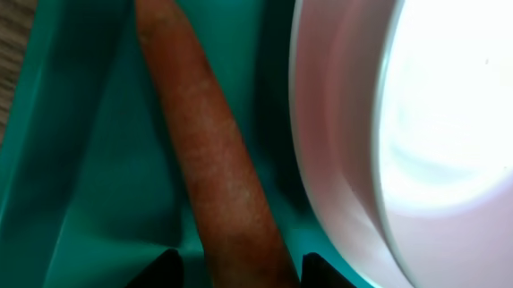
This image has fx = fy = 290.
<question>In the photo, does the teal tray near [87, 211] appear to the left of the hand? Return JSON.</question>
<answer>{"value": true}</answer>
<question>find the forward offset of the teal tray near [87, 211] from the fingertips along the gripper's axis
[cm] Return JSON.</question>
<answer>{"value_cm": 0.9}</answer>
